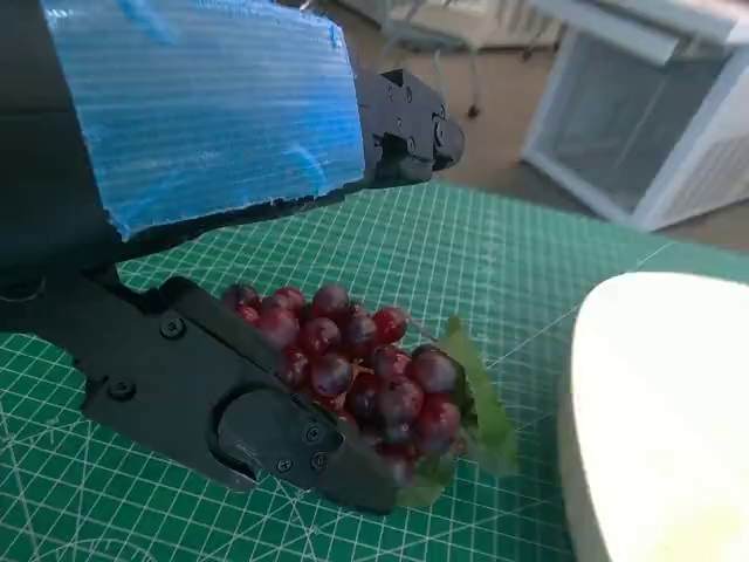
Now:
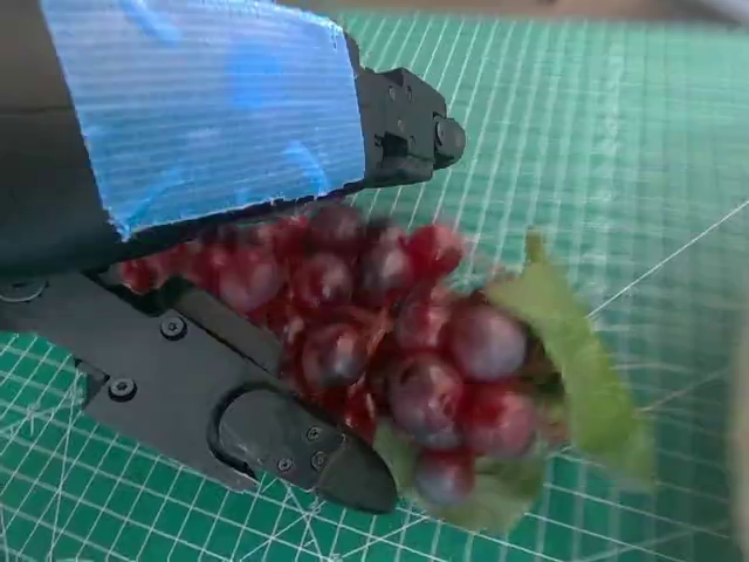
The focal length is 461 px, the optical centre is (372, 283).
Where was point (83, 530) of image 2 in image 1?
[105, 518]
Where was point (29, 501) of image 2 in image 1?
[52, 496]
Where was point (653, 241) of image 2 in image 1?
[515, 331]
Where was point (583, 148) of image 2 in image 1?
[472, 269]
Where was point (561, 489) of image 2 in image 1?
[463, 480]
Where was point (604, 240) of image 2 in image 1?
[486, 328]
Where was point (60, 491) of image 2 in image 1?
[82, 487]
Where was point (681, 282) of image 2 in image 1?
[531, 358]
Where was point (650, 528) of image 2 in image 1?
[516, 501]
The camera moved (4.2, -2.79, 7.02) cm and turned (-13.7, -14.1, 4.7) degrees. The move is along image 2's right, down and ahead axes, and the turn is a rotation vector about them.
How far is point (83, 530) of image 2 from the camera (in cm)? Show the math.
Match in image 1: (105, 518)
Lens distortion: small
Without the rotation = (105, 518) rotated by (13.7, 14.1, -4.7) degrees = (267, 390)
Disparity in x = 267 - 83 = 184 px
Pixels from centre = 267 - 372 = -105 px
Depth = (focal length × move right - pixels from centre × move ahead) / disparity = (461 × 4.2 - (-105) × 7.02) / 184 = (1936.2 - (-737.1)) / 184 = 2673.3 / 184 = 14.5 cm
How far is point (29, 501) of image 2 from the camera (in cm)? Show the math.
Match in image 1: (52, 496)
Lens distortion: small
Without the rotation = (52, 496) rotated by (13.7, 14.1, -4.7) degrees = (225, 373)
Disparity in x = 225 - 29 = 196 px
Pixels from centre = 225 - 372 = -147 px
Depth = (focal length × move right - pixels from centre × move ahead) / disparity = (461 × 4.2 - (-147) × 7.02) / 196 = (1936.2 - (-1031.94)) / 196 = 2968.14 / 196 = 15.1 cm
